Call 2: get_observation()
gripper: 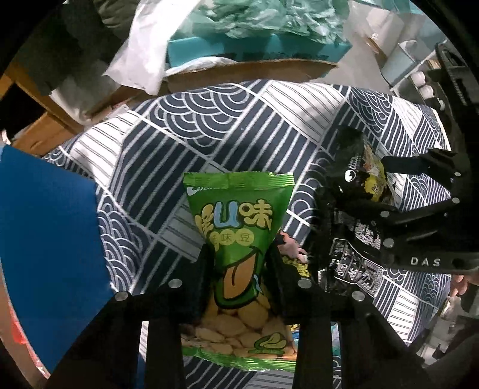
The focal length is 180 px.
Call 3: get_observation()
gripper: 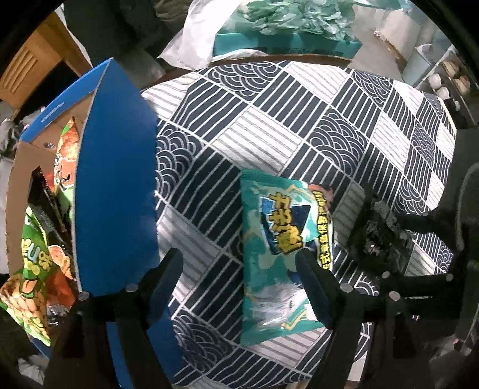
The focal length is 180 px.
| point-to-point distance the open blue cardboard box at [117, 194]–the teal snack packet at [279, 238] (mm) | 132 |
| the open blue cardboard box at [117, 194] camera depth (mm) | 113 |
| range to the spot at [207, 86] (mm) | 188 |
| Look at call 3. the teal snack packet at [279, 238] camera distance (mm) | 147 |
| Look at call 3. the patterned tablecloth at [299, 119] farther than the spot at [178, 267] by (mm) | 91 |
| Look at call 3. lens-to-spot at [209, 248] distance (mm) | 161 |
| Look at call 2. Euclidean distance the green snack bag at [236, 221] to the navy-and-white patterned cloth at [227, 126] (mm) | 87 |
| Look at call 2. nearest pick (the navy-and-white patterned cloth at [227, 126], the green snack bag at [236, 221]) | green snack bag |
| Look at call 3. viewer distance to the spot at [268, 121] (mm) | 190 |
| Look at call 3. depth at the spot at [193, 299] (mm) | 156 |
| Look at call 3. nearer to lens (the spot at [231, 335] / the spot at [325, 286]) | spot at [325, 286] |
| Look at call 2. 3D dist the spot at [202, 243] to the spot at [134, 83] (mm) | 270 |
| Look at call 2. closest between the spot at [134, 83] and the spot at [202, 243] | spot at [202, 243] |
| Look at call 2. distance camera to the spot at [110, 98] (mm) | 423 |
